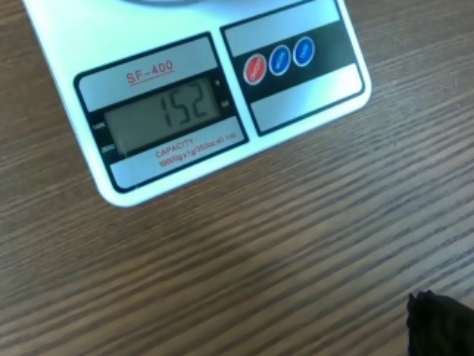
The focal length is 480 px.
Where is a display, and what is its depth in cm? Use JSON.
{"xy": [180, 108], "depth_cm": 21.9}
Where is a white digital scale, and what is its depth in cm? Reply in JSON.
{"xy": [206, 65], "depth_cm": 22.3}
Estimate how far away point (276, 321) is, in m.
0.234
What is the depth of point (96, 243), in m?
0.217
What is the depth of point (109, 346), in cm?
21.2
